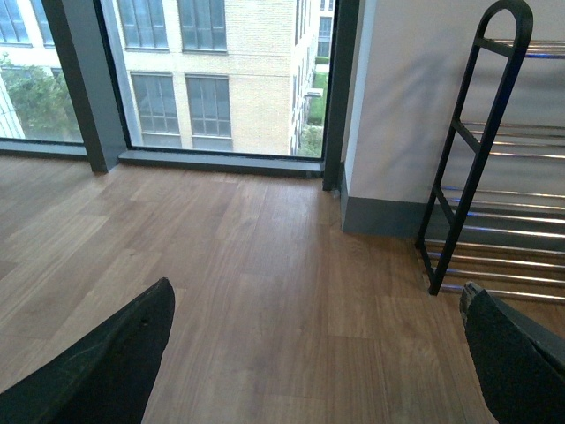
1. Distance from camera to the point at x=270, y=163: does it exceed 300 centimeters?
Nope
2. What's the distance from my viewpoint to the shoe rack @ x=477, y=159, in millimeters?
Approximately 584 millimeters
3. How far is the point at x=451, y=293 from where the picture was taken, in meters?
Approximately 0.788 meters
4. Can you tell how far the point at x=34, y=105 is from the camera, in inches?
Approximately 55.0 inches
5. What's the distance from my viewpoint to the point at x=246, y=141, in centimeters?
Approximately 134.5 centimeters
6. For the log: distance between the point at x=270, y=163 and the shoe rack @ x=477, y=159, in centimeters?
Approximately 84.8 centimeters
